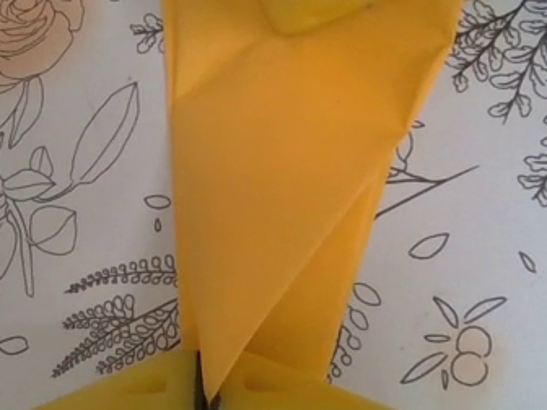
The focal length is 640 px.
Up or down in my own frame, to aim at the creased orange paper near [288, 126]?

up

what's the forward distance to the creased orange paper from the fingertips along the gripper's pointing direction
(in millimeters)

21

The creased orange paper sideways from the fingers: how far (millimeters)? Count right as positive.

+13

